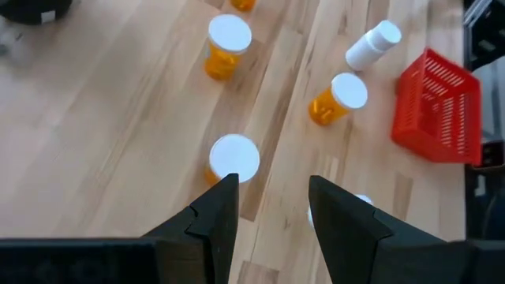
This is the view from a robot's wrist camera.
Tell me how wide the basket is. Round it.
I'd estimate 12cm.
